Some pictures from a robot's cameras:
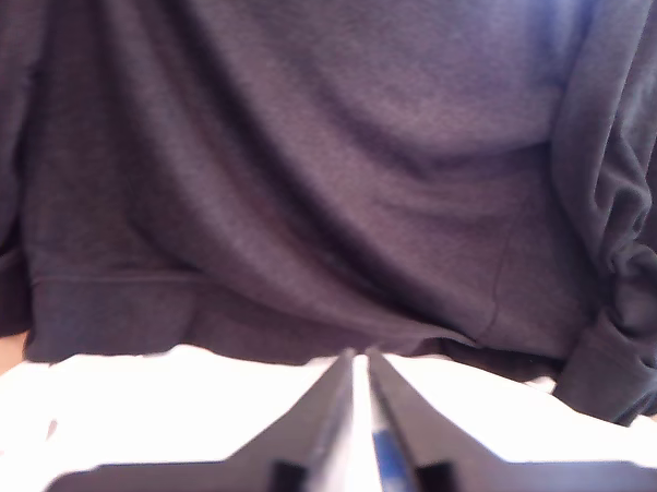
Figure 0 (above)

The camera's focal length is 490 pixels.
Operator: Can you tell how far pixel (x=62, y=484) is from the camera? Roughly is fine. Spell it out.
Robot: Fifty-seven millimetres.
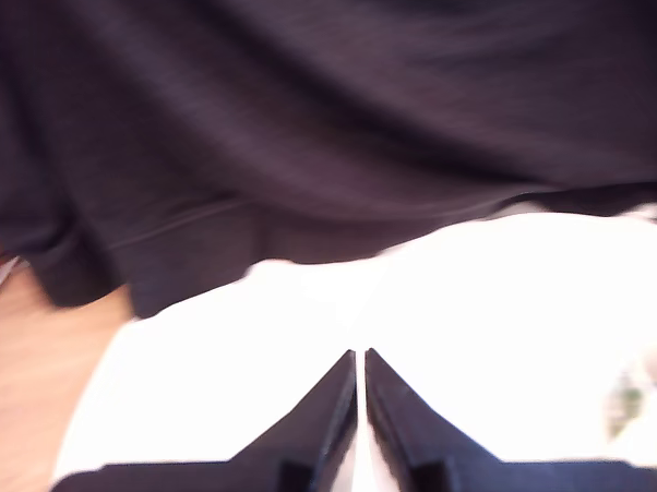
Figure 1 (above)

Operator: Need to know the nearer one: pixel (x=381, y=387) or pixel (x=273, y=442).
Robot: Pixel (x=273, y=442).
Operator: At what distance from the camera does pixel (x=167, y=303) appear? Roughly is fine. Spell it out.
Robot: Four hundred seventy-five millimetres.
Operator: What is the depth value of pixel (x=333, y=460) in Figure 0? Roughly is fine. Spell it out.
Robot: Ninety-six millimetres.
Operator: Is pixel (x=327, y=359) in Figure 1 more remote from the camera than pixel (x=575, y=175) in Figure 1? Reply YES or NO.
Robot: NO.
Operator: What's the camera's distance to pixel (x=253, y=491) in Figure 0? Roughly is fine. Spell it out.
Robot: Fifty-four millimetres.
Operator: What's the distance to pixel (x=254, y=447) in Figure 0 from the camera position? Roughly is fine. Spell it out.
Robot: Eighty-four millimetres.
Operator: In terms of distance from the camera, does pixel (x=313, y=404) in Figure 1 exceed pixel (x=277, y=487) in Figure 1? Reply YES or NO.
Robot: YES.
